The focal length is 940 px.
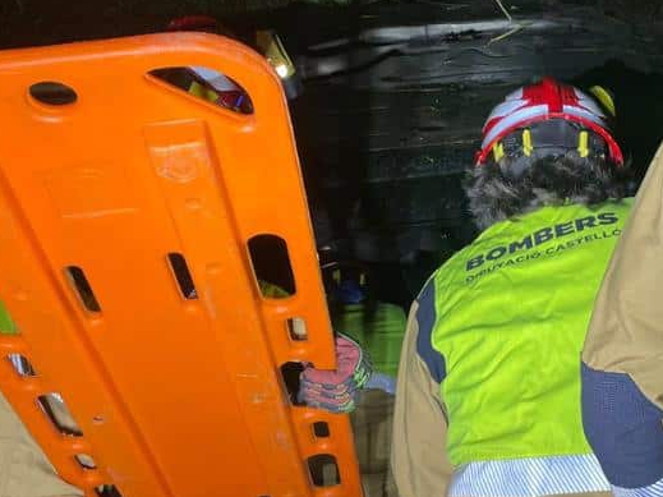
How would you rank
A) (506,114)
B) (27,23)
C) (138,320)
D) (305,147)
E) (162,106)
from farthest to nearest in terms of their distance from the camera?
(27,23)
(305,147)
(506,114)
(138,320)
(162,106)

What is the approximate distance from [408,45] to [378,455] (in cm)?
191

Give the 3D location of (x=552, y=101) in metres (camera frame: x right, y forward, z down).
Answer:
(0.62, 2.59, -0.41)

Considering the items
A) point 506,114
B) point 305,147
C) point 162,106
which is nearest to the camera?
point 162,106

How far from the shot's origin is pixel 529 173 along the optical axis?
2.50 meters

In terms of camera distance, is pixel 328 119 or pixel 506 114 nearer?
pixel 506 114

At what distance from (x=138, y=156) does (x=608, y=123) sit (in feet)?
5.14

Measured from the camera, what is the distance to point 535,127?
256cm

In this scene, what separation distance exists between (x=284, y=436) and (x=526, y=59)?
7.64 ft

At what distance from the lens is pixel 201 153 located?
6.06ft

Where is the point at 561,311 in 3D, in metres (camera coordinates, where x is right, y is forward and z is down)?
(0.54, 2.18, 0.15)

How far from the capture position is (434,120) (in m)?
3.98

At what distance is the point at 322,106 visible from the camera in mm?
3989

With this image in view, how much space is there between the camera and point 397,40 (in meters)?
4.21

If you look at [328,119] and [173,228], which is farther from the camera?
[328,119]

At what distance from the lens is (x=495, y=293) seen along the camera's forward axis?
2.29 metres

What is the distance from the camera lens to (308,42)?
164 inches

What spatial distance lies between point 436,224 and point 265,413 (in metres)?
1.86

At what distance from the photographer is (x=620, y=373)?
1.72m

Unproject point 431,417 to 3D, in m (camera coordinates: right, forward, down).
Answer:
(0.27, 2.56, 0.45)

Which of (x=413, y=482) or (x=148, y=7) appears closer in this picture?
(x=413, y=482)

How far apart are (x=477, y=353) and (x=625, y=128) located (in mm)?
2033

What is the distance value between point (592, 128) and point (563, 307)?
621mm
